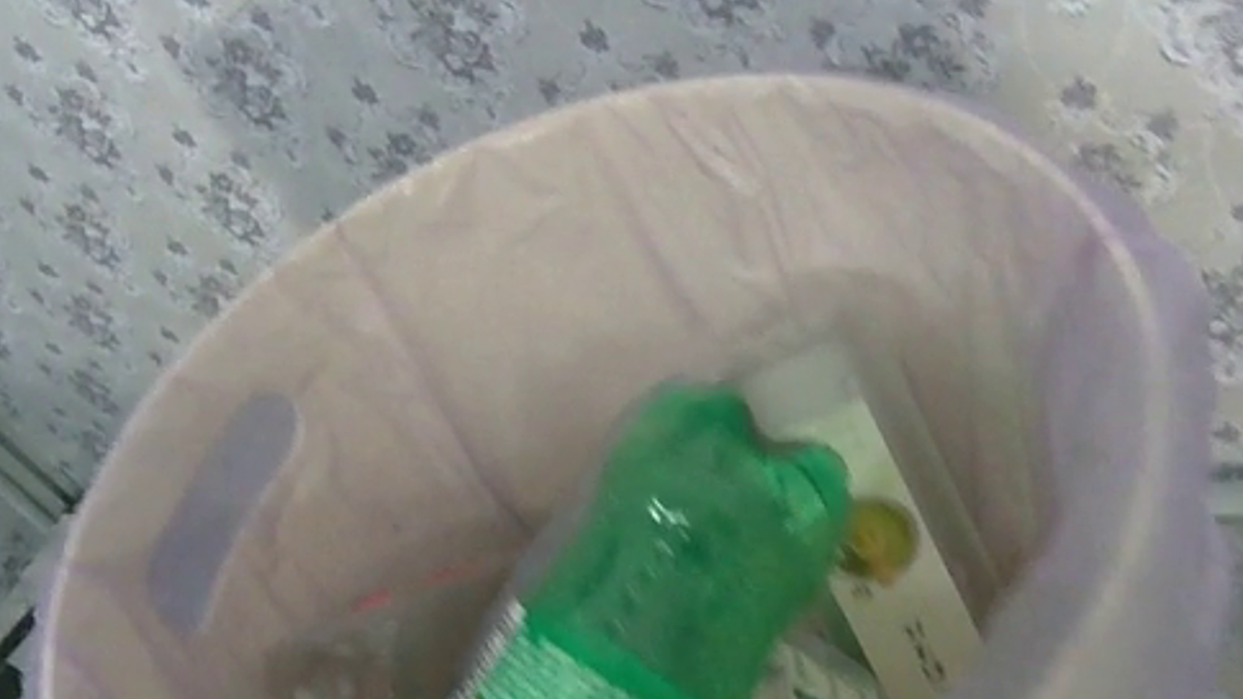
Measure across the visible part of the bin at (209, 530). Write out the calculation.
Real size ≈ 25.7 cm
Opposite edges: (68, 547), (1223, 547)
Size in the image = 1223 − 68 = 1155 px
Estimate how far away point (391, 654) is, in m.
0.304
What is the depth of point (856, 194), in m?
0.298
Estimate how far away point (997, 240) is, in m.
0.254
